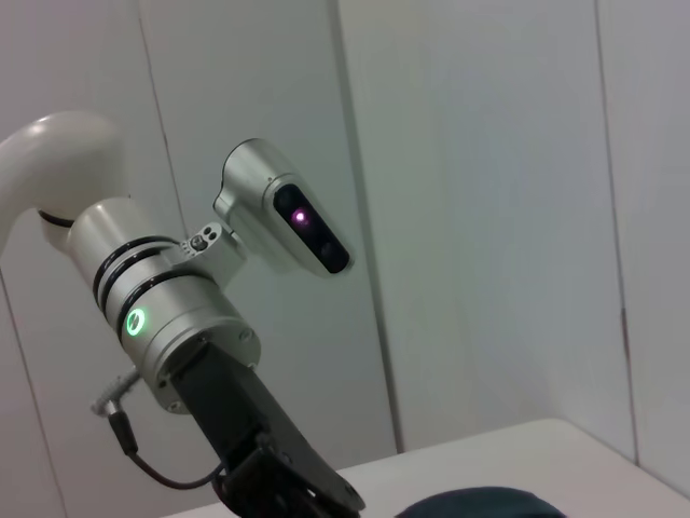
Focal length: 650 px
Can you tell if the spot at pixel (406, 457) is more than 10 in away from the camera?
Yes

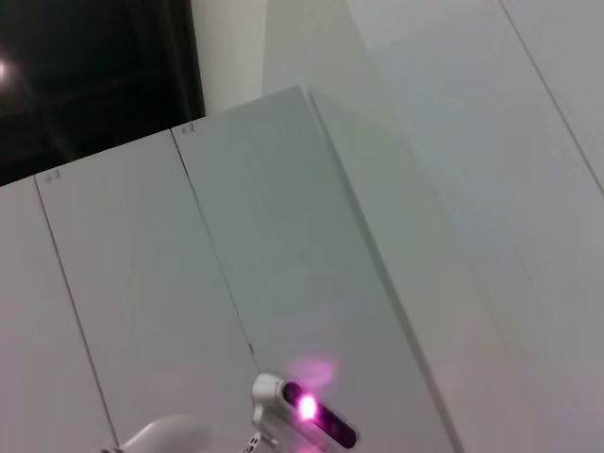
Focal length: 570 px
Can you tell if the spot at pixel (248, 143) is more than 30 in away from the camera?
Yes

